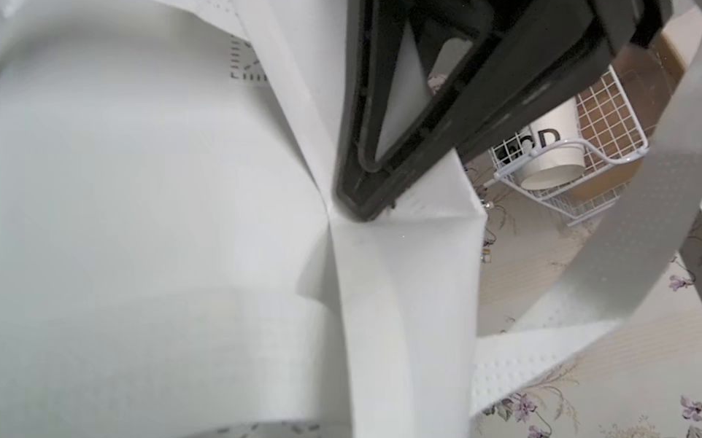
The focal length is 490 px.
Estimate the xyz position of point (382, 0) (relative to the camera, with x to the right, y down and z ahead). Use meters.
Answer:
(0.009, -0.057, 0.133)

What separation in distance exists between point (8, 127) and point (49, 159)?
15 millimetres

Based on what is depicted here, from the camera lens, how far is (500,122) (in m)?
0.13

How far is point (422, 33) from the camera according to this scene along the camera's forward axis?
14.8cm

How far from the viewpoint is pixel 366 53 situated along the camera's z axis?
13.6cm

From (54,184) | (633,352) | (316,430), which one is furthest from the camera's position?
(633,352)

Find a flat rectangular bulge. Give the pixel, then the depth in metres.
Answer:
[99,182], 0.135 metres

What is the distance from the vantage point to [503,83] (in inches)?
4.57

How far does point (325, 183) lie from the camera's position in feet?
0.46

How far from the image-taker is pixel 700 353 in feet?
1.56

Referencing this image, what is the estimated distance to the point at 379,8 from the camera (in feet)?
0.44

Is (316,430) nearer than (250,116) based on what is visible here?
Yes

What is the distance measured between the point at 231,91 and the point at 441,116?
0.07 m

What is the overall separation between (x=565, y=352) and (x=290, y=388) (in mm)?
65

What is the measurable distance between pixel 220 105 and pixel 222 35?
0.02 meters

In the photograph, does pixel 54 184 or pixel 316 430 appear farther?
pixel 54 184

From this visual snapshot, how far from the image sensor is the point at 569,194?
0.50 meters

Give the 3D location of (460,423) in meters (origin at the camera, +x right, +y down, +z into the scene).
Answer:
(0.020, 0.034, 0.090)
